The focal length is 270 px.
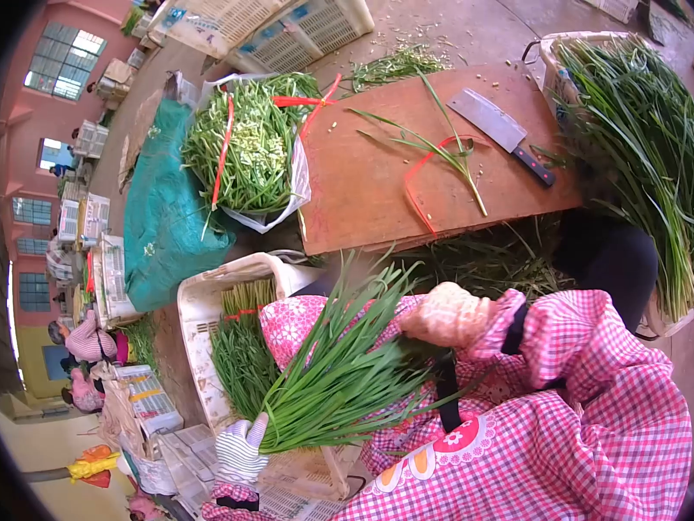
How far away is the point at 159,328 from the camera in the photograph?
1.592 m

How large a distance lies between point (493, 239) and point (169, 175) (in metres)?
1.017

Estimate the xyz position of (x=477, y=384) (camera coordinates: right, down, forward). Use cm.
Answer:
(20.0, 19.4, 34.7)

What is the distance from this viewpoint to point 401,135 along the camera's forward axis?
510mm

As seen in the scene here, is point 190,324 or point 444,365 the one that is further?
point 190,324

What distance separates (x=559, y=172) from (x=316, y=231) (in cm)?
52.8

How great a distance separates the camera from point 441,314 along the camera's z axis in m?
0.314

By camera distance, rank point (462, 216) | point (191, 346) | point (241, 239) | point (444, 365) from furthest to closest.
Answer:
point (241, 239) → point (191, 346) → point (462, 216) → point (444, 365)

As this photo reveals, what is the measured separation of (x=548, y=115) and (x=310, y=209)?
0.574 m

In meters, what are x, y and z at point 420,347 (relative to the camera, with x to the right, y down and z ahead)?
(0.109, 0.131, 0.375)

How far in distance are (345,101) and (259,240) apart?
0.616 metres

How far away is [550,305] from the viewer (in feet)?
0.781

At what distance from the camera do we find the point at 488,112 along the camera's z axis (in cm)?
42.5

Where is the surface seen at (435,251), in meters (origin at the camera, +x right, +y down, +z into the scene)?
(0.232, -0.022, 0.680)

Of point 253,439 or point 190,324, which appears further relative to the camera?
point 190,324

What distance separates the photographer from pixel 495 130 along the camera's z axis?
421 mm

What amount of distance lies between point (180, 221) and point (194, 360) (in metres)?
0.436

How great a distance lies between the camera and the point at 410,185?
1.635ft

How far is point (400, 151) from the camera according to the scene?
1.666 ft

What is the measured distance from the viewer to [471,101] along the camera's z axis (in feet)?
1.452

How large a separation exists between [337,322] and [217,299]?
62.6 cm

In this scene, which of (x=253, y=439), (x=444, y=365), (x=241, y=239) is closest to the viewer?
(x=253, y=439)
